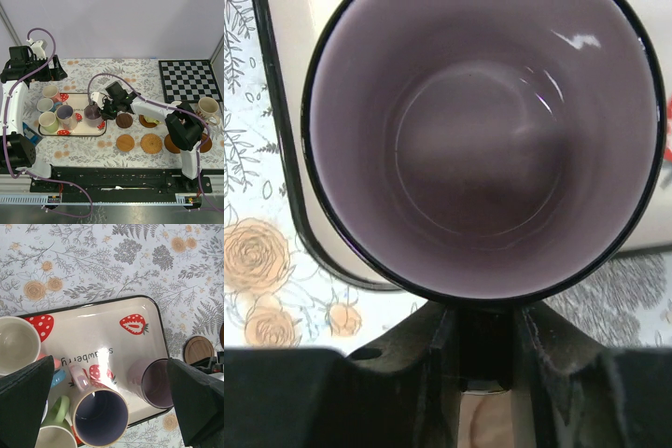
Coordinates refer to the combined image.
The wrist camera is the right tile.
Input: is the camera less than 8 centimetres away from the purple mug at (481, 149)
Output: Nope
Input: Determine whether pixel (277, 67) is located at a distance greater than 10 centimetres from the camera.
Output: Yep
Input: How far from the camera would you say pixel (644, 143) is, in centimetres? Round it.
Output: 10
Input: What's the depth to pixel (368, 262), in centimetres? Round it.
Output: 10
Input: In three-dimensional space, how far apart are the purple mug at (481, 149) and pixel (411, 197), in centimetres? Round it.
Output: 3
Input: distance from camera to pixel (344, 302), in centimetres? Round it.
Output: 22
